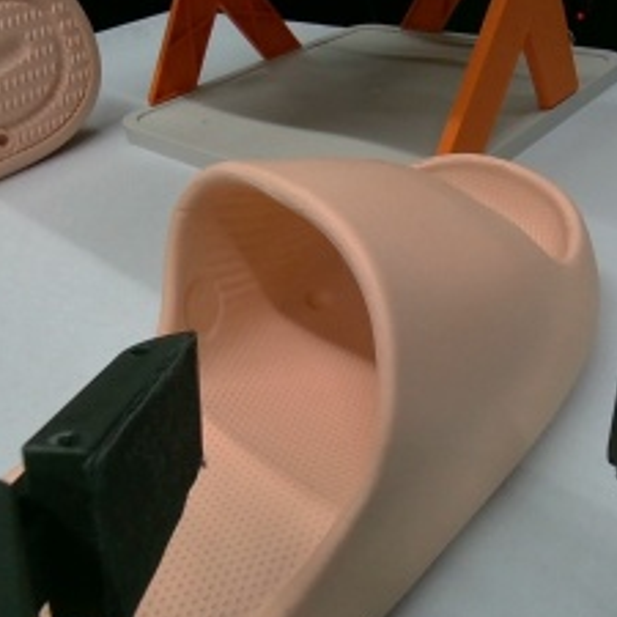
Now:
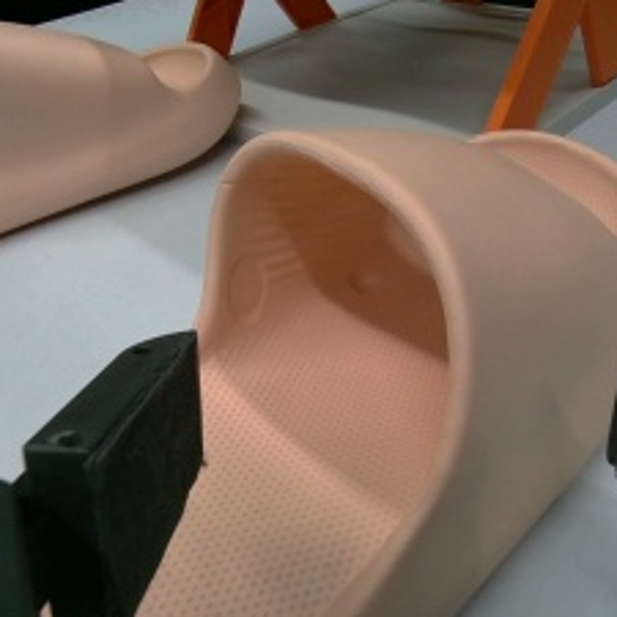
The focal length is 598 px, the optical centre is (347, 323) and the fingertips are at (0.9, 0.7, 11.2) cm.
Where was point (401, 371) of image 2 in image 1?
[351, 382]
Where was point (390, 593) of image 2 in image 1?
[331, 581]
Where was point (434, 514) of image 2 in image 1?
[370, 507]
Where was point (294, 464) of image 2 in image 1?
[248, 471]
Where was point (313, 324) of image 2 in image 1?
[269, 341]
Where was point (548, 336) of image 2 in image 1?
[475, 344]
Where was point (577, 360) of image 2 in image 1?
[506, 366]
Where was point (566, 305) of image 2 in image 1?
[492, 316]
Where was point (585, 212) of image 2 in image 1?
[516, 230]
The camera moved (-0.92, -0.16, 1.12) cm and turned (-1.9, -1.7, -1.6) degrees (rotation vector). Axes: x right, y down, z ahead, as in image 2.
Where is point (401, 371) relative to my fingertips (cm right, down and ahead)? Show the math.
Match in image 1: (351, 382)
Lens distortion: small
With the camera's turn undone = (351, 382) rotated by (1.9, 1.7, 1.6) degrees = (367, 362)
Shift in x = 367 − 401 = -34 px
Pixels from centre = 367 − 347 = 20 px
Depth = (focal length × move right − pixels from centre × move ahead) ÷ shift = (598 × (-0.92) − 20 × 1.12) ÷ (-34) = (-550.16 − 22.4) ÷ (-34) = -572.56 ÷ (-34) = 16.8 cm
Right of the camera = (x − centre x) × depth ÷ focal length = (401 − 347) × 16.8 ÷ 598 = 1.5 cm
Down from the camera = (y − centre y) × depth ÷ focal length = (371 − 323) × 16.8 ÷ 598 = 1.3 cm
Offset = (right, down, depth) − fingertips = (1.5, 1.3, 16.8) − (0.9, 0.7, 11.2) = (0.6, 0.6, 5.6) cm
Is that point where the fingertips would close? no
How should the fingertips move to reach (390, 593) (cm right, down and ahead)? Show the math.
Match in image 1: (331, 581)
Lens distortion: small
With the camera's turn undone = (331, 581) rotated by (1.9, 1.7, 1.6) degrees = (342, 557)
Shift in x = 342 − 390 = -48 px
Pixels from centre = 342 − 347 = -5 px
Depth = (focal length × move right − pixels from centre × move ahead) ÷ shift = (598 × (-0.92) − (-5) × 1.12) ÷ (-48) = (-550.16 − (-5.6)) ÷ (-48) = -544.56 ÷ (-48) = 11.3 cm
Right of the camera = (x − centre x) × depth ÷ focal length = (390 − 347) × 11.3 ÷ 598 = 0.8 cm
Down from the camera = (y − centre y) × depth ÷ focal length = (593 − 323) × 11.3 ÷ 598 = 5.1 cm
Offset = (right, down, depth) − fingertips = (0.8, 5.1, 11.3) − (0.9, 0.7, 11.2) = (-0.1, 4.4, 0.1) cm
Is that point where the fingertips would close? no
